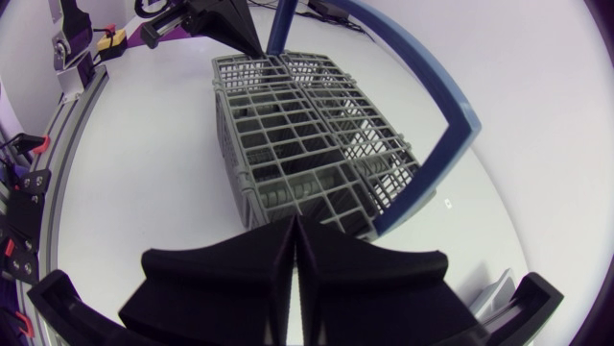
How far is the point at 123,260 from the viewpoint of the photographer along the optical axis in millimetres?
163

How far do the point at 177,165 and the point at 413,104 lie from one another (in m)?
0.549

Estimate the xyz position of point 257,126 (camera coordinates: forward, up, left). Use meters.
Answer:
(0.172, 0.029, 0.033)

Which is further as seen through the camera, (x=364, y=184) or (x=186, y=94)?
(x=186, y=94)

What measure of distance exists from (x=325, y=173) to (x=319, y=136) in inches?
1.40

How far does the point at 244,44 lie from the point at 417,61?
183 millimetres

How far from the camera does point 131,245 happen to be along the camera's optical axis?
0.581 ft

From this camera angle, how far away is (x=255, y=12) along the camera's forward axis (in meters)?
0.699

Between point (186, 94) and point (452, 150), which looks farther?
point (186, 94)

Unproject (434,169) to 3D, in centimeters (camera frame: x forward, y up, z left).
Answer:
(8.6, -0.3, -6.2)

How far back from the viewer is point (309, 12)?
2.624 feet

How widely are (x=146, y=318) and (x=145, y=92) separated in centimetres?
41.7

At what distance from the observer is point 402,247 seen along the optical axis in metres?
0.253

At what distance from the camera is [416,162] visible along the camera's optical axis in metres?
0.166

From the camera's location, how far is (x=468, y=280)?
0.235 meters

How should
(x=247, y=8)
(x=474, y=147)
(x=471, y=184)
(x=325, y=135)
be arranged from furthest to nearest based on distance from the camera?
1. (x=474, y=147)
2. (x=471, y=184)
3. (x=247, y=8)
4. (x=325, y=135)

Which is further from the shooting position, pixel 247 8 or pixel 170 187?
pixel 170 187

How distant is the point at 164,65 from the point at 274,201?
0.441m

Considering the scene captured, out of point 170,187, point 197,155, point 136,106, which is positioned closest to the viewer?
point 170,187

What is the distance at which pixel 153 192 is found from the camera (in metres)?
0.222

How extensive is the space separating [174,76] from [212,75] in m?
0.082

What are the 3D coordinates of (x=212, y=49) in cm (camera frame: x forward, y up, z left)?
(44.8, 27.2, 20.7)

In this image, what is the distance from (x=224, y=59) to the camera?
19.9 centimetres
